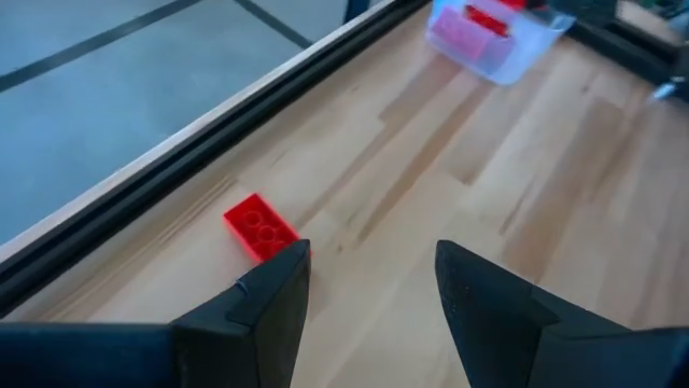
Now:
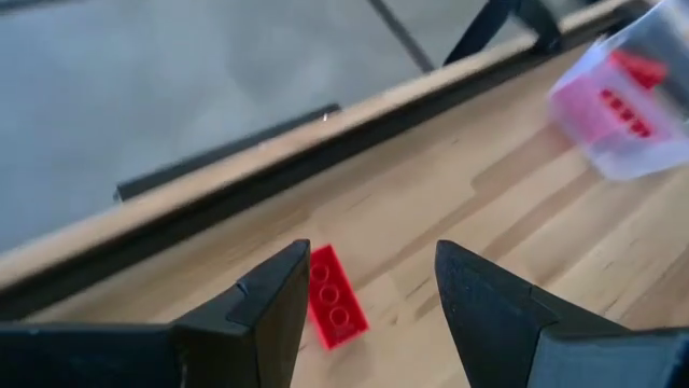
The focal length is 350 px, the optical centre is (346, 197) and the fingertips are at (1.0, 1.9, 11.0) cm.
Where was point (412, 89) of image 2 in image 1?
[304, 54]
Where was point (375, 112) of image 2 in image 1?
[271, 80]
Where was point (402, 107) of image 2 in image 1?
[297, 71]
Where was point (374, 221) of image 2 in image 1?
[298, 170]
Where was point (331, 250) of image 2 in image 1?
[258, 198]
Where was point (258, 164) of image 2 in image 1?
[166, 152]
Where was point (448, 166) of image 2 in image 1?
[354, 110]
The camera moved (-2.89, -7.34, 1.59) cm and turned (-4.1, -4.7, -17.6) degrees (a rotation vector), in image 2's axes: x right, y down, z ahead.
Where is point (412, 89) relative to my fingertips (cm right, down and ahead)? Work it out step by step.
Same point in image 1: (304, 54)
Lens distortion: small
With the camera's turn undone = (304, 54) rotated by (4.1, 4.7, 17.6) degrees = (382, 23)
Shift in y = 23 − 89 = -66 px
Pixels from centre = 23 − 197 = -174 px
Depth = (focal length × move down − pixels from centre × move ahead) / shift = (350 × (-7.34) − (-174) × 1.59) / (-66) = (-2569 − (-276.66)) / (-66) = -2292.34 / (-66) = 34.7 cm
Right of the camera = (x − centre x) × depth / focal length = (412 − 346) × 34.7 / 350 = 6.5 cm
Down from the camera = (y − centre y) × depth / focal length = (89 − 197) × 34.7 / 350 = -10.7 cm
From the fingertips = (right, down, depth) − fingertips = (6.5, -10.7, 34.7) − (1.0, 1.9, 11.0) = (5.5, -12.6, 23.7) cm
Between the fingers? no
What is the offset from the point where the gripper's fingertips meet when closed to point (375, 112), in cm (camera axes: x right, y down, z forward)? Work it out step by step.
Same point in image 1: (271, 80)
Lens distortion: small
With the camera's turn undone = (271, 80) rotated by (4.1, 4.7, 17.6) degrees = (342, 40)
Shift in y = 40 − 112 = -72 px
Pixels from centre = 40 − 197 = -157 px
Depth = (focal length × move down − pixels from centre × move ahead) / shift = (350 × (-7.34) − (-157) × 1.59) / (-72) = (-2569 − (-249.63)) / (-72) = -2319.37 / (-72) = 32.2 cm
Right of the camera = (x − centre x) × depth / focal length = (375 − 346) × 32.2 / 350 = 2.7 cm
Down from the camera = (y − centre y) × depth / focal length = (112 − 197) × 32.2 / 350 = -7.8 cm
From the fingertips = (right, down, depth) − fingertips = (2.7, -7.8, 32.2) − (1.0, 1.9, 11.0) = (1.7, -9.7, 21.2) cm
Between the fingers? no
